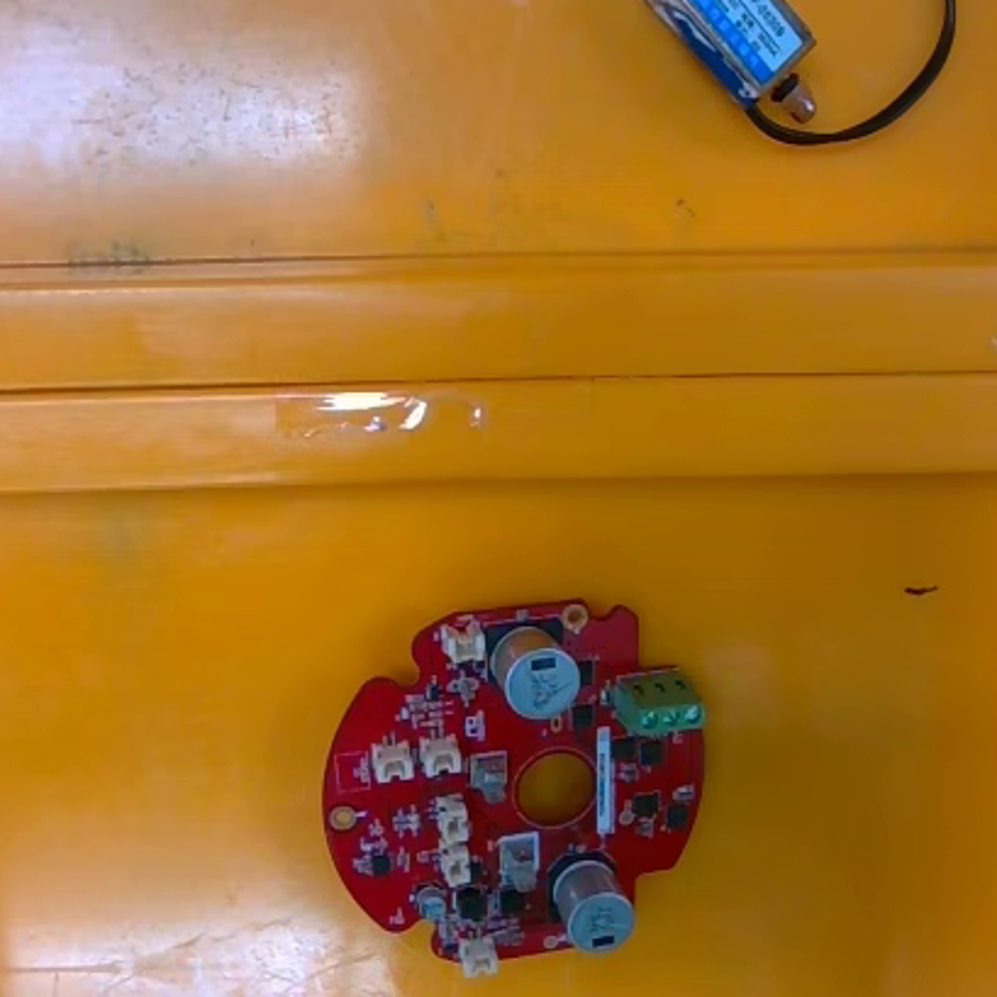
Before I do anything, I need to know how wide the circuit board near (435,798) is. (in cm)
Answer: About 9.1 cm.
